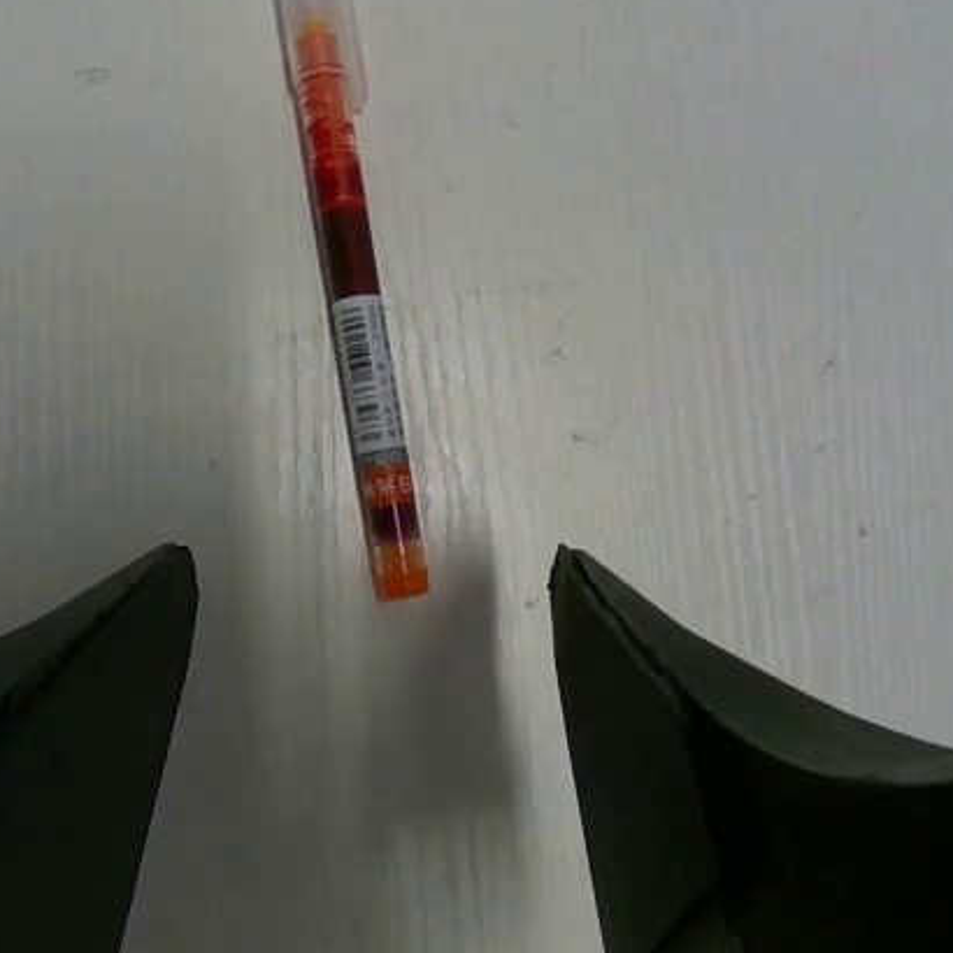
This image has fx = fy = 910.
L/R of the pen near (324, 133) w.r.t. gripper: Left.
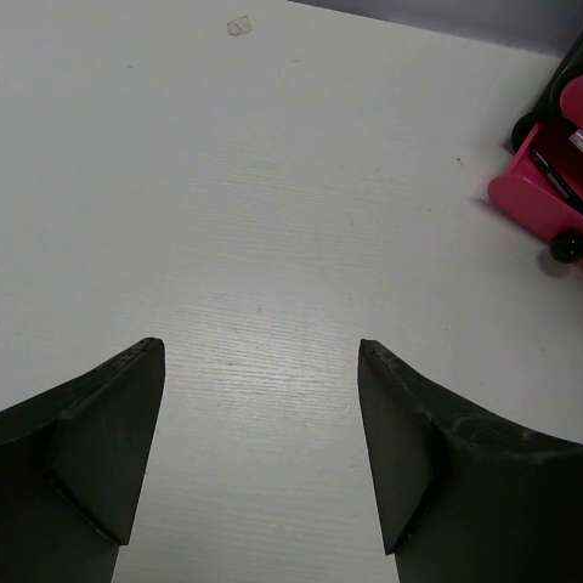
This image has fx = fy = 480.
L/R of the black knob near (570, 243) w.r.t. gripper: Right.
